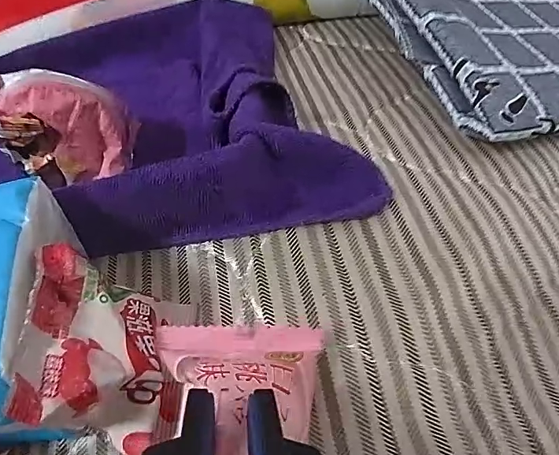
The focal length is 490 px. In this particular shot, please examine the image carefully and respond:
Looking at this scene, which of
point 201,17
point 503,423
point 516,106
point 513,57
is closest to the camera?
point 503,423

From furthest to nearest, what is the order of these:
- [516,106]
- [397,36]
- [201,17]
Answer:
[201,17], [397,36], [516,106]

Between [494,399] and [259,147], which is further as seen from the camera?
[259,147]

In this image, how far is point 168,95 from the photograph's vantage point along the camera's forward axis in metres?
0.28

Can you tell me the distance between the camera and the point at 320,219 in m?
0.20

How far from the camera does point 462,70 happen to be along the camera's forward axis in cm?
23.5

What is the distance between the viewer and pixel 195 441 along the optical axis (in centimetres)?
9.3

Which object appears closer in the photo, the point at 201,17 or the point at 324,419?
the point at 324,419

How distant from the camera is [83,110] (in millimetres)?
198

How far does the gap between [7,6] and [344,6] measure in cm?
28.6

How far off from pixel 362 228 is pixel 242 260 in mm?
53

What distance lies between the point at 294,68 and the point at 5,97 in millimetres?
189

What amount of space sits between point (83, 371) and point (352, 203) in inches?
5.15

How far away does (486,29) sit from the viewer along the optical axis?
0.865 feet

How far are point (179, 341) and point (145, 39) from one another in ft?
0.85

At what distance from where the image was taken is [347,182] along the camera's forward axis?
207 millimetres

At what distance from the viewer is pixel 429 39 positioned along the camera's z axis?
25.1 cm

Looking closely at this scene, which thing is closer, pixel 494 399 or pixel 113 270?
pixel 494 399

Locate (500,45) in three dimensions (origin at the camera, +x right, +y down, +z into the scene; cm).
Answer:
(13.2, -10.9, 25.2)

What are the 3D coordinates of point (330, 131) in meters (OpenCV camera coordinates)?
(0.028, -0.052, 0.260)

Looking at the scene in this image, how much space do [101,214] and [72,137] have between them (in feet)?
0.13

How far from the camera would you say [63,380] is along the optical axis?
11.7 centimetres

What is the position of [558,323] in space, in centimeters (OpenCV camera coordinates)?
(11.1, 3.4, 16.5)
